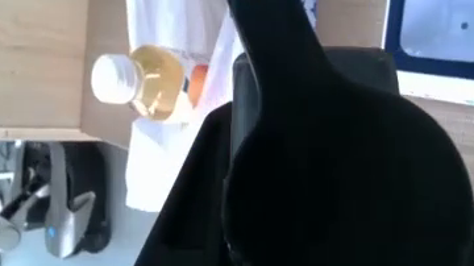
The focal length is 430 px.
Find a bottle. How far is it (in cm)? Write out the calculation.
Position in the image: (150, 78)
Opposite edges: (139, 112), (155, 46)
Size in the image = sqrt((155 - 139)**2 + (112 - 46)**2) = 68 px
True size ~ 6.0 cm
Depth = focal length * true size / size in the image = 430 * 6.0 / 68 = 37.9 cm
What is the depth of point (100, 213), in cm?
186.0
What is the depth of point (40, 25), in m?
0.644
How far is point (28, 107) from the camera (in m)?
0.656
